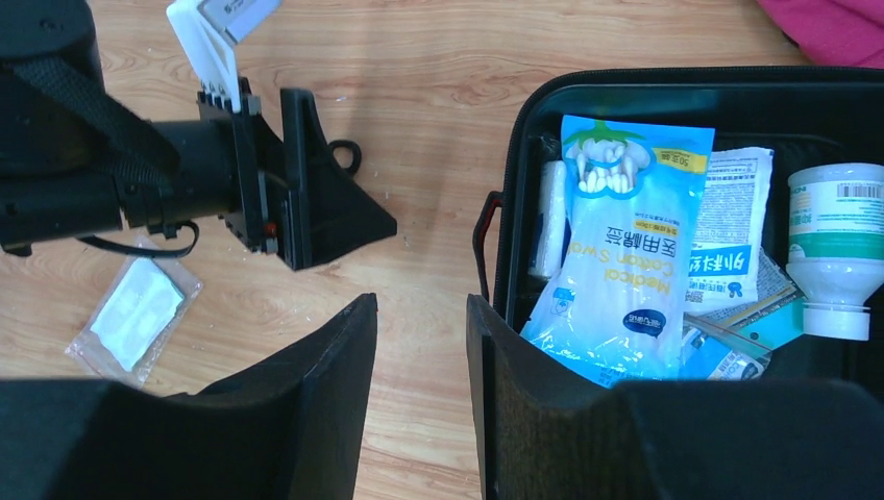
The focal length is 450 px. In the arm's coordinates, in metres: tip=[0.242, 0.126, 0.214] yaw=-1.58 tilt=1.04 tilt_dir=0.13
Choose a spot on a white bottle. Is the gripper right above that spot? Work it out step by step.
White bottle: pixel (836, 202)
Where the gripper would land: (491, 312)
Gap right in the picture ≈ 0.203 m
Gap up in the picture ≈ 0.062 m
Picture right, in the arm's axes = (cos(yaw), sin(yaw)) = (cos(-1.58), sin(-1.58)) = (-0.009, -1.000)
Picture up, in the arm's axes = (-sin(yaw), cos(yaw)) = (1.000, -0.009)
Move = gap right × picture right + gap up × picture up = 0.203 × (-0.009, -1.000) + 0.062 × (1.000, -0.009) = (0.060, -0.204) m
Goal = tip + move = (0.242, 0.126) + (0.060, -0.204) = (0.302, -0.078) m
Length of the move = √(0.060² + (-0.204)²) = 0.213 m
Lined up (within 0.02 m)? 0.213 ≥ 0.02, so no
